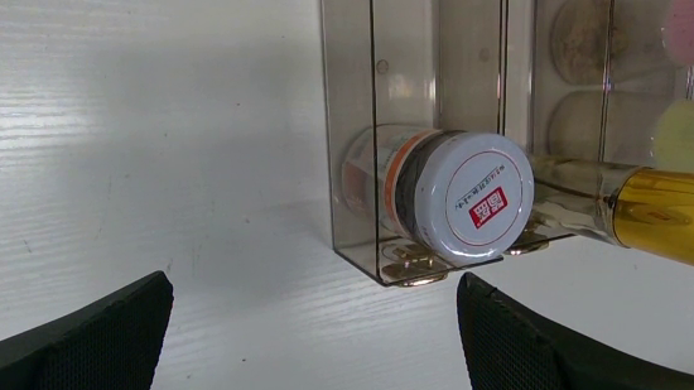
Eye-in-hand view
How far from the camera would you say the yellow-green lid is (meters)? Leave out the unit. 0.277
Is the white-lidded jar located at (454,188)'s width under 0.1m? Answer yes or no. yes
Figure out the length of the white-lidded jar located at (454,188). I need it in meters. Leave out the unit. 0.101
